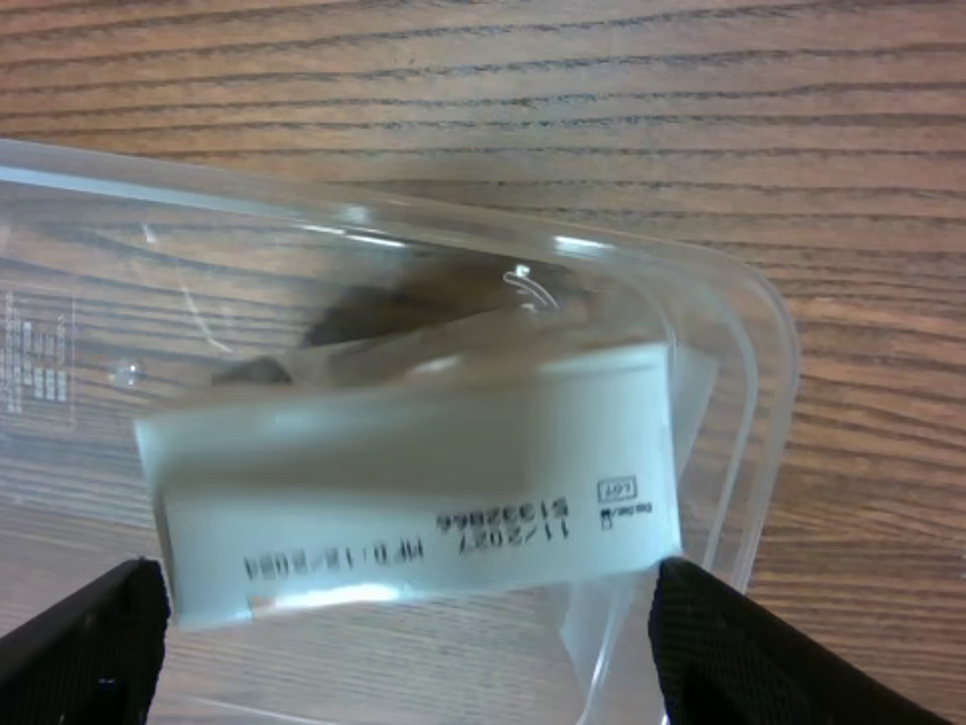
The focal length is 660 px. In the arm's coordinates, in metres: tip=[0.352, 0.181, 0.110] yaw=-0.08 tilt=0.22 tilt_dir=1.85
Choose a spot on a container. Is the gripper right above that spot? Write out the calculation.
Container: pixel (39, 282)
Where the gripper would land: (407, 529)
Gap right in the picture ≈ -0.131 m
Gap up in the picture ≈ 0.032 m
Picture right, in the arm's axes = (cos(yaw), sin(yaw)) = (cos(-0.08), sin(-0.08)) = (0.997, -0.080)
Picture up, in the arm's axes = (-sin(yaw), cos(yaw)) = (0.080, 0.997)
Move = gap right * picture right + gap up * picture up = -0.131 * (0.997, -0.080) + 0.032 * (0.080, 0.997) = (-0.128, 0.042) m
Target = tip + move = (0.352, 0.181) + (-0.128, 0.042) = (0.224, 0.223) m
Length of the move = sqrt((-0.128)^2 + 0.042^2) = 0.135 m
Lined up (within 0.02 m)? 0.135 >= 0.02, so no
